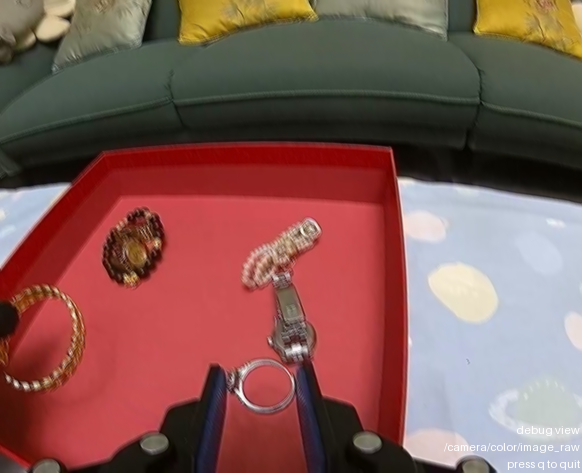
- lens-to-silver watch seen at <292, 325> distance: 18 cm
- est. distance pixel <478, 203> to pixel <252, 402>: 23 cm
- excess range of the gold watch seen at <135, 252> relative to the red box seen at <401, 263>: 7 cm
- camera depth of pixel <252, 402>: 16 cm
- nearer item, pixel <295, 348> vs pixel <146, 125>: pixel <295, 348>
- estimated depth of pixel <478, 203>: 27 cm
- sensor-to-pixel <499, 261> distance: 22 cm
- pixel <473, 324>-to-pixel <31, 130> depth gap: 67 cm
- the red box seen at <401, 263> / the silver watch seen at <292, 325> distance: 6 cm
